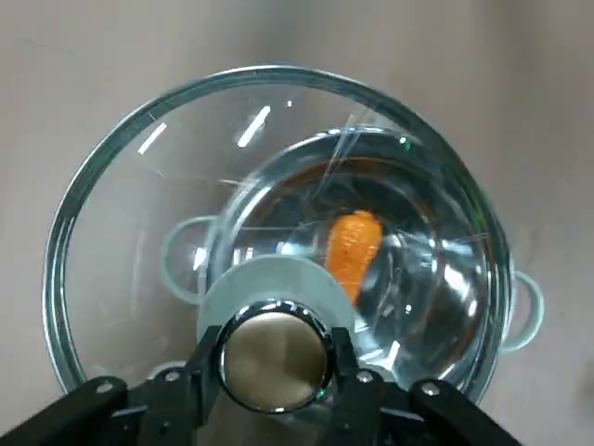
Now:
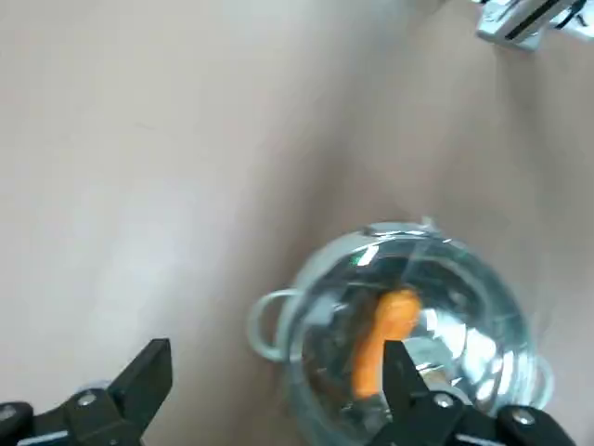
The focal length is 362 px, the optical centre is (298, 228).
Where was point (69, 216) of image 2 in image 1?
out of view
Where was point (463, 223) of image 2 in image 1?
hidden
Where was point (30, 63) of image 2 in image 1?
out of view
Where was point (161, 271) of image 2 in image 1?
hidden
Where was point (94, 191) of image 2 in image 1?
out of view
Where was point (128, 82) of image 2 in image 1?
out of view
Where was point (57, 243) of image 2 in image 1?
out of view
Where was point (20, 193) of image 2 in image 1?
out of view
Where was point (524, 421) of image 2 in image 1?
on the gripper
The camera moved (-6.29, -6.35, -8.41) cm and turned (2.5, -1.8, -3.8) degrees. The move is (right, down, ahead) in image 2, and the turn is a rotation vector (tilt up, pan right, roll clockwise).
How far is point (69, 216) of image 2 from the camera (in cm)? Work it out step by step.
Same point in image 1: out of view, so can't triangulate
Depth: about 47.5 cm
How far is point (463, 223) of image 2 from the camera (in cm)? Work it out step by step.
Same point in image 1: hidden, so can't triangulate
Depth: about 48.4 cm
